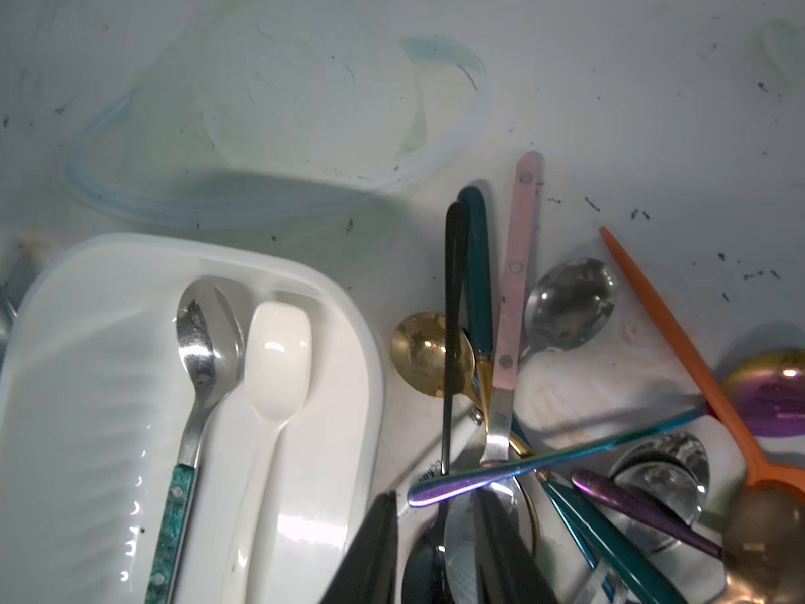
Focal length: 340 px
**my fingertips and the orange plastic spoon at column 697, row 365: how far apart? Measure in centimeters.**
about 15.8 cm

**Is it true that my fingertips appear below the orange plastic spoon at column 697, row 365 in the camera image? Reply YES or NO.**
YES

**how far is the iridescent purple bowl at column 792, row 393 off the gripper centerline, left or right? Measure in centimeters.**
right: 16.6 cm

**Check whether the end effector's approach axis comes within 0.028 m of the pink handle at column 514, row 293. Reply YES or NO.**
NO

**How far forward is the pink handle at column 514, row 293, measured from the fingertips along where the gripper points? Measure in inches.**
about 4.0 in

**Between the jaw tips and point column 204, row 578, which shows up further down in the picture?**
point column 204, row 578

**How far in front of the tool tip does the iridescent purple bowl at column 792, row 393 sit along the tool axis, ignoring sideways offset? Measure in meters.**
about 0.061 m

